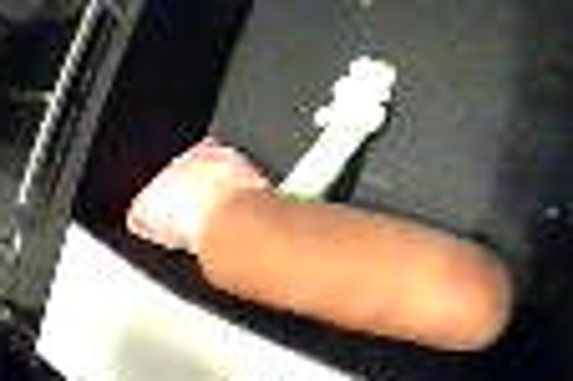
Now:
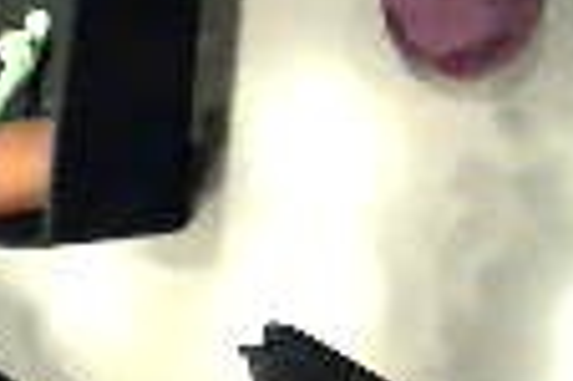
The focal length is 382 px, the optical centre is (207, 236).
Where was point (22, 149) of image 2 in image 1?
[466, 288]
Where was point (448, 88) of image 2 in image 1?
out of view
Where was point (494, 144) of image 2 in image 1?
out of view
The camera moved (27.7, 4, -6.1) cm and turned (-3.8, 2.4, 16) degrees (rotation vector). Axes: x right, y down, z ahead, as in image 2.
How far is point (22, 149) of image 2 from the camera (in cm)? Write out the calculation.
In image 1: (466, 288)
Lens distortion: too large to triangulate
Depth by eye ~ 26.1 cm
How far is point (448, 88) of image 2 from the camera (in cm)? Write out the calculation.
In image 1: out of view, so can't triangulate
Depth by eye ~ 20.7 cm
